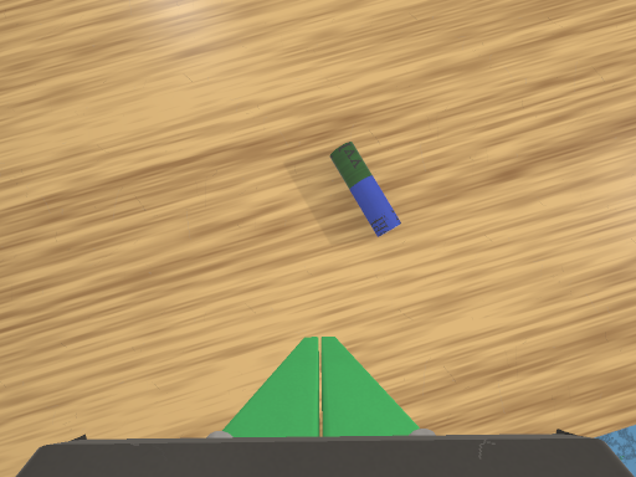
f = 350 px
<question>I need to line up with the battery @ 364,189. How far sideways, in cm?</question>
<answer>Right: 3 cm</answer>
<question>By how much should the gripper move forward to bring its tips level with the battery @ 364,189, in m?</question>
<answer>Roughly 0.13 m</answer>
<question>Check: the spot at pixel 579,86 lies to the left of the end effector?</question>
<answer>Nope</answer>
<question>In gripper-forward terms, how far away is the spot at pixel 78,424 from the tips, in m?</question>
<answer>Roughly 0.08 m</answer>
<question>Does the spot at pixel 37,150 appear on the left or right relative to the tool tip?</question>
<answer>Left</answer>
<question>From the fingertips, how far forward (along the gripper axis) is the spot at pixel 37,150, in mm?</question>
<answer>Roughly 162 mm</answer>
